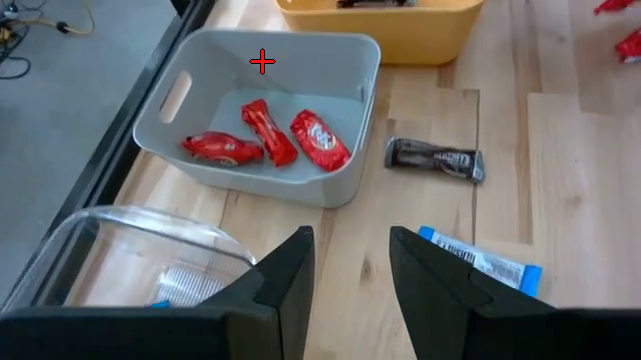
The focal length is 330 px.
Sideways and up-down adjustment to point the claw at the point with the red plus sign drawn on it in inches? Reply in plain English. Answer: Aiming the tool tip at the point with the red plus sign drawn on it without moving forward requires 2.9 inches left and 2.3 inches up.
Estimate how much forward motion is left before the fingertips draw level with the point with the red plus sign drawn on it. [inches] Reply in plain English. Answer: The gripper's remaining advance to be level with the point with the red plus sign drawn on it is 10.1 inches.
